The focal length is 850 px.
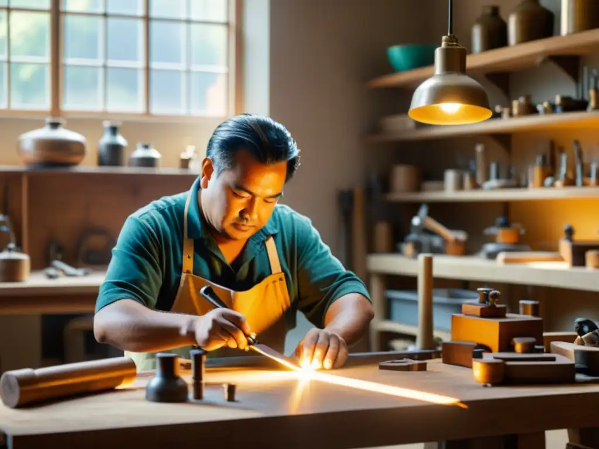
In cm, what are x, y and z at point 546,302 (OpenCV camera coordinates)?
(139, 44, 477)

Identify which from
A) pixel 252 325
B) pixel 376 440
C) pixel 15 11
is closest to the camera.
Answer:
pixel 376 440

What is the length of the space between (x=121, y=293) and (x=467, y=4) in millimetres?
3789

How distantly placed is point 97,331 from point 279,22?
138 inches

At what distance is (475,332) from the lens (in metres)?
2.53

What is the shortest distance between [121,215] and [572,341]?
3566 millimetres

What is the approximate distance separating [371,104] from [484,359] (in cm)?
386

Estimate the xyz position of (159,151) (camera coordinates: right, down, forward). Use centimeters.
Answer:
(-95, -49, 576)

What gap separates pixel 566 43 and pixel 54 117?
318 cm

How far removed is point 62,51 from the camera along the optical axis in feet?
18.2

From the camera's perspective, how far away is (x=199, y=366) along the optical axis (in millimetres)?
2123

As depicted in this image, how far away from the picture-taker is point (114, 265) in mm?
2666

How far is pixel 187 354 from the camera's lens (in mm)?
2906

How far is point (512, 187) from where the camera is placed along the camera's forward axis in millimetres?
4883

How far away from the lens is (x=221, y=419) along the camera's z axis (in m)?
1.85

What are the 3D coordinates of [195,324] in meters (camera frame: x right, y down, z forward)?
(-0.29, 0.28, 2.41)

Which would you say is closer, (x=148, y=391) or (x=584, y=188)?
(x=148, y=391)

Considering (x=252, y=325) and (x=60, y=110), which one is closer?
(x=252, y=325)

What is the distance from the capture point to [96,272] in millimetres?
5305

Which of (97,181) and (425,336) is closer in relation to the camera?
(425,336)

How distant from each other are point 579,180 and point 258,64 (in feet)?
7.59

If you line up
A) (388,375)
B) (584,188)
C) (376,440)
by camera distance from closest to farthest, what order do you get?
(376,440)
(388,375)
(584,188)

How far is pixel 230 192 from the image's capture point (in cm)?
275
